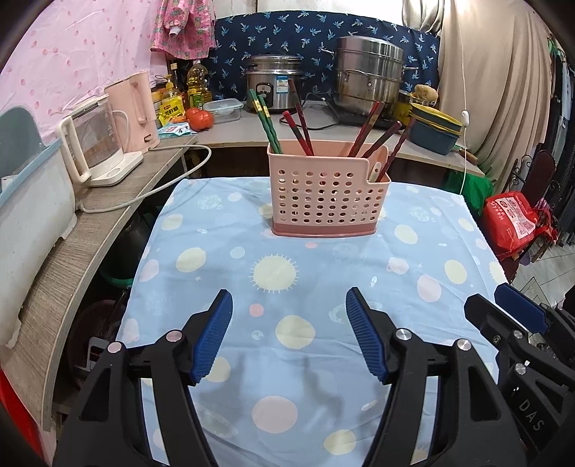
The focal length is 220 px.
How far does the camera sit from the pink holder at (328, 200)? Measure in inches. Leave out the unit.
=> 12.6
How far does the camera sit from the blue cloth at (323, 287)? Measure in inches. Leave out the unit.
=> 11.7
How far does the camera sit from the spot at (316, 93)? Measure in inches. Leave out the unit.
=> 39.6
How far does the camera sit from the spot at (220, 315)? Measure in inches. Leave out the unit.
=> 3.8
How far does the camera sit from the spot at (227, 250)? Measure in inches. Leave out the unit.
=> 13.6
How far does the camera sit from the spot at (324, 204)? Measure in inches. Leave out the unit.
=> 12.8
